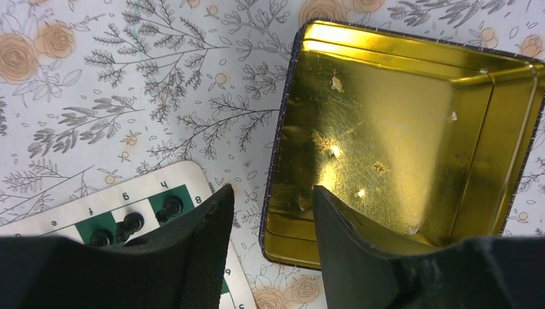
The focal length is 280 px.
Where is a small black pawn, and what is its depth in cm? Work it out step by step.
Pixel: (129, 226)
Endpoints: (115, 237), (141, 215)
Size in pixels = √((141 − 115)² + (237 − 215)²) = 34 px
Physical size ≈ 2.7 cm
Distance = focal length × physical size / size in pixels = 280 × 2.7 / 34 = 22.2 cm
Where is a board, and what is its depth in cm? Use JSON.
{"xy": [91, 214], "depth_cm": 25.1}
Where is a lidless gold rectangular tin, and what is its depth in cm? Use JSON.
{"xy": [409, 111], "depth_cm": 23.2}
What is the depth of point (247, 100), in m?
0.24
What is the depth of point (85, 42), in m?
0.23
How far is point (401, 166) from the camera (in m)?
0.24
